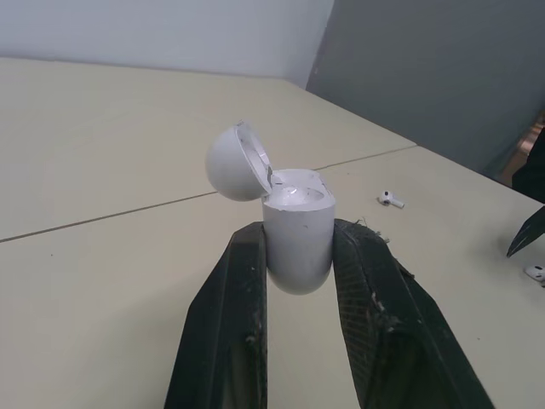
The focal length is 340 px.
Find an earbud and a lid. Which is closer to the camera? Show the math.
Earbud: pixel (387, 199), depth ≈ 37.9 cm
Lid: pixel (239, 170), depth ≈ 9.2 cm
Compare the depths: 9.2 < 37.9
Closer to the camera: lid
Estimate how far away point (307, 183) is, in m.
0.096
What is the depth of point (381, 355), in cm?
6.1
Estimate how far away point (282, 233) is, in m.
0.086
